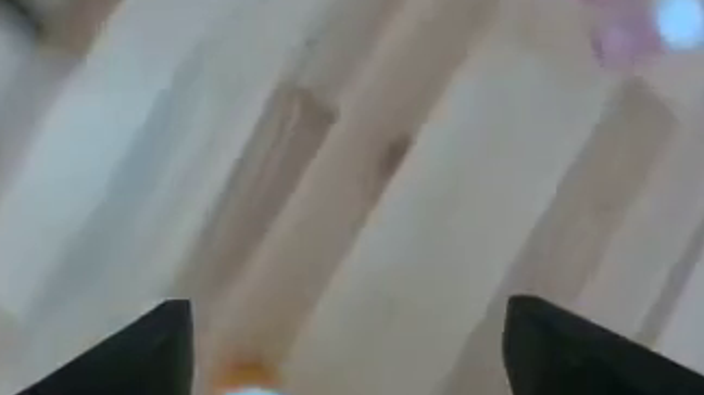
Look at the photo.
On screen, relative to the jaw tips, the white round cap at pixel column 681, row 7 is higher.
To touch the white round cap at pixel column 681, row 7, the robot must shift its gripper 0.188 metres right, 0.031 metres up and 0.269 metres forward.
